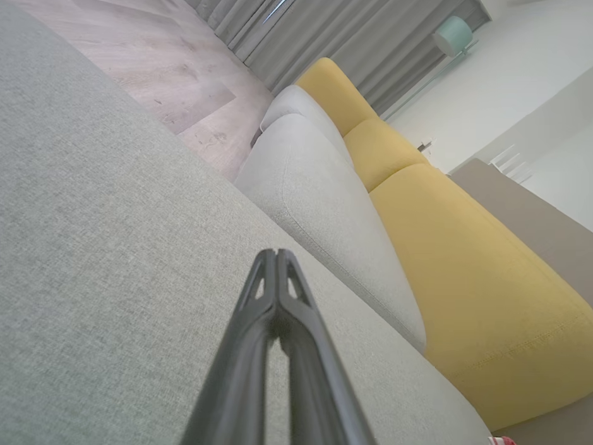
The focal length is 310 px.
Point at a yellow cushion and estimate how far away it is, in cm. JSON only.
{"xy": [518, 341], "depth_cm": 67.3}
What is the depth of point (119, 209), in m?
0.207
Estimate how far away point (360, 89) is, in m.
3.254
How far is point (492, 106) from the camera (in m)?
1.881
